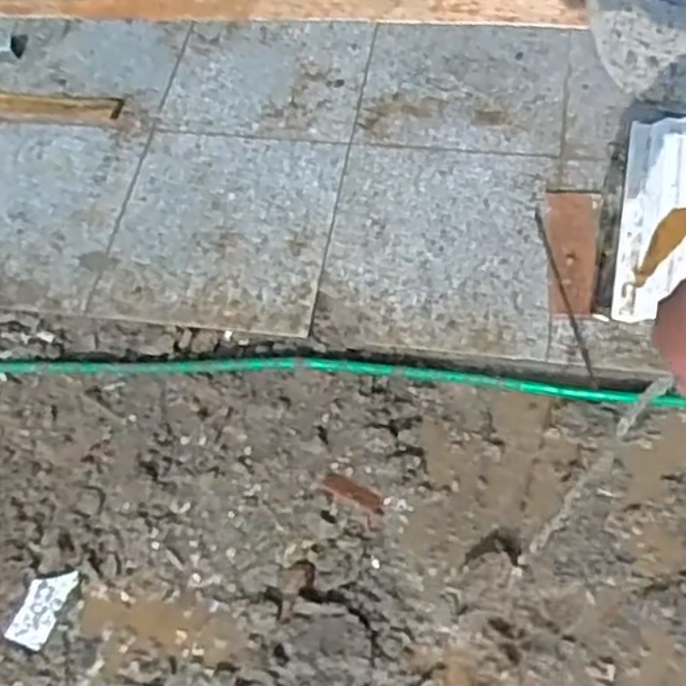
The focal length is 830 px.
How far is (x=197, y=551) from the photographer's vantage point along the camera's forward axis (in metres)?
1.36

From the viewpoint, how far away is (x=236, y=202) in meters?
1.51

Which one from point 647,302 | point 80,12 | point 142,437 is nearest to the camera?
point 647,302

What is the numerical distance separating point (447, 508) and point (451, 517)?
0.01 m

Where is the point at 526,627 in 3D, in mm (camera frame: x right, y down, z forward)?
(267, 400, 1235)

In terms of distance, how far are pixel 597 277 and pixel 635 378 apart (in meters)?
0.17

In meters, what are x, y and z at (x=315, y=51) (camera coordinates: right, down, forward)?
(-0.056, -0.584, 1.605)

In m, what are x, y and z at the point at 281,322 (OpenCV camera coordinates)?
(-0.100, -0.040, 1.413)

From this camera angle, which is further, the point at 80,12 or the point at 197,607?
the point at 80,12

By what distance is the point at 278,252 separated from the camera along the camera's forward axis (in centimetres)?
145.9

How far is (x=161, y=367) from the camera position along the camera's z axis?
1428 millimetres

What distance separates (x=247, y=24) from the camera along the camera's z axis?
1.67m

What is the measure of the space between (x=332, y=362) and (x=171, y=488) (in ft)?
1.04

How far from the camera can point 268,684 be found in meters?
1.27

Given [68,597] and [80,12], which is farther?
[80,12]

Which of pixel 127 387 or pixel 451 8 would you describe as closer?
pixel 127 387

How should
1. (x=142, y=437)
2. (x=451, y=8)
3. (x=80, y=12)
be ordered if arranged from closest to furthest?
1. (x=142, y=437)
2. (x=451, y=8)
3. (x=80, y=12)

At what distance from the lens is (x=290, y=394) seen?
1.40 meters

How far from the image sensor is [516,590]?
4.088 ft

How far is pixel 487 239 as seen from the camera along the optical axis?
4.611 ft

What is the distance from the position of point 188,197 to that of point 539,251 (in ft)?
2.12

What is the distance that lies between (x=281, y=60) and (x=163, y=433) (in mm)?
745

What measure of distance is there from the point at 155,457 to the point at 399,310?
453 millimetres
